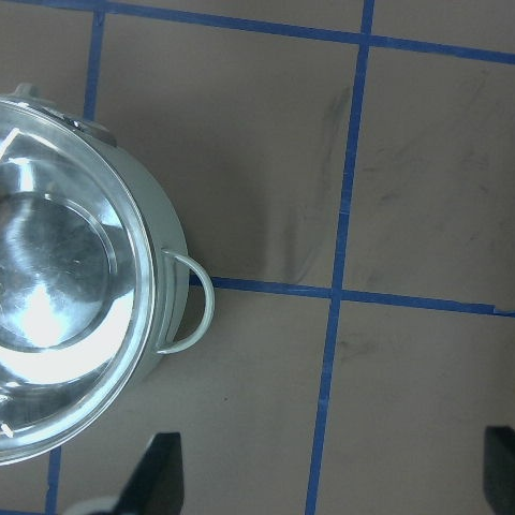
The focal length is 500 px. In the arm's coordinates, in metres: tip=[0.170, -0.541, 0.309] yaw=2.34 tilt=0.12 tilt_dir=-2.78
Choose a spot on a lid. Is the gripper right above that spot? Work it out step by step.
Lid: at (49, 281)
Where the gripper would land: (291, 324)
Gap right in the image ≈ -0.201 m
Gap up in the image ≈ 0.046 m
Image right, in the arm's axes = (cos(yaw), sin(yaw)) = (cos(2.34), sin(2.34)) = (-0.696, 0.718)
Image up, in the arm's axes = (-sin(yaw), cos(yaw)) = (-0.718, -0.696)
Move = gap right * image right + gap up * image up = -0.201 * (-0.696, 0.718) + 0.046 * (-0.718, -0.696) = (0.107, -0.176) m
Goal = tip + move = (0.170, -0.541) + (0.107, -0.176) = (0.277, -0.717) m
Length of the move = sqrt(0.107^2 + (-0.176)^2) = 0.206 m
Lined up (within 0.02 m)? 0.206 >= 0.02, so no
